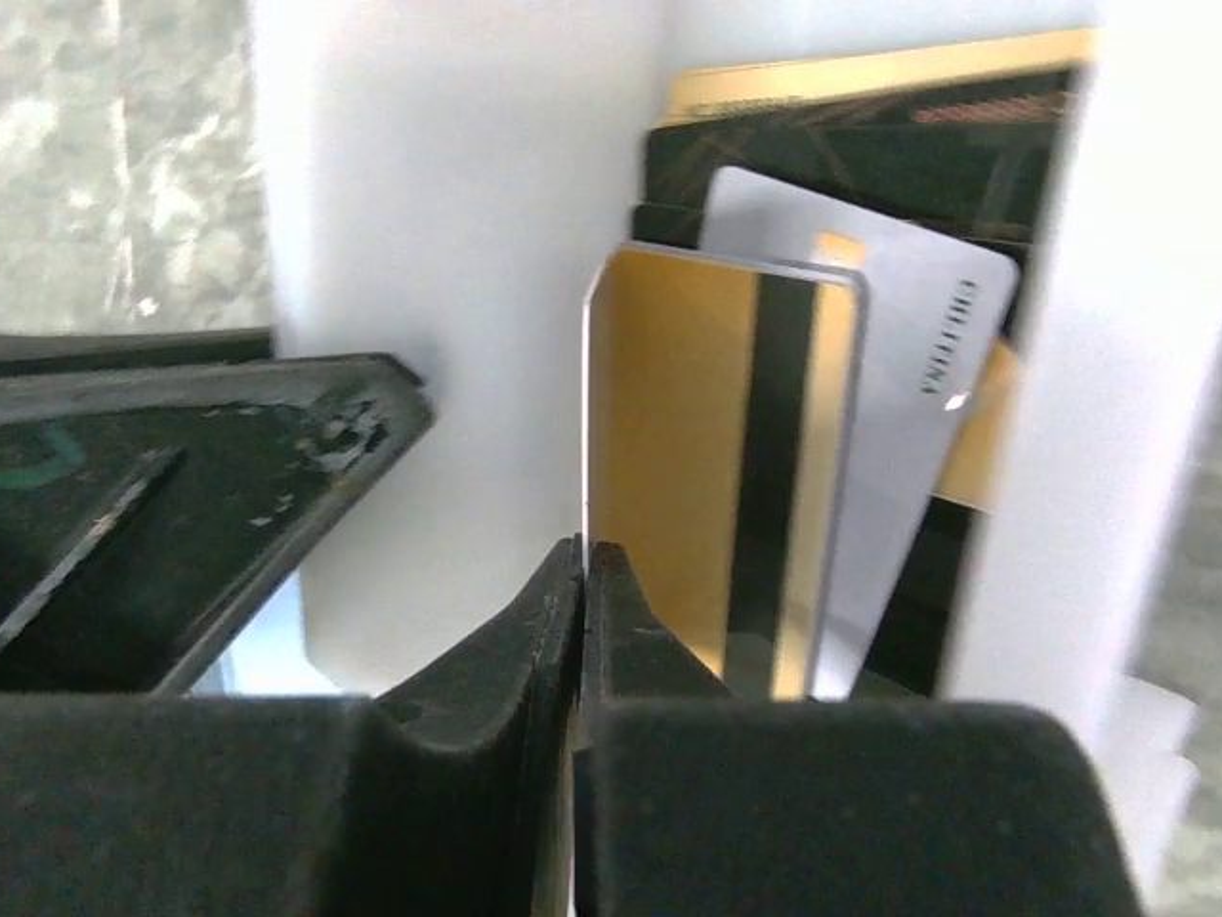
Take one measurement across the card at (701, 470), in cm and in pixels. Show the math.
True size ≈ 4.6 cm
Edge pixels: (586, 456), (838, 488)
Size in the image = √((838 - 586)² + (488 - 456)²) = 254 px
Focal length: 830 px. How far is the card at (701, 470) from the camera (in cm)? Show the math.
Depth = focal length · true size / size in the image = 830 · 4.6 / 254 = 15.0 cm
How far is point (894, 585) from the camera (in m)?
0.142
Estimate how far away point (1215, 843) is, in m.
0.152
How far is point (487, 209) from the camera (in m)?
0.139
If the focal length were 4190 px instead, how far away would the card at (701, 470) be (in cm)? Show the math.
Depth = focal length · true size / size in the image = 4190 · 4.6 / 254 = 75.9 cm
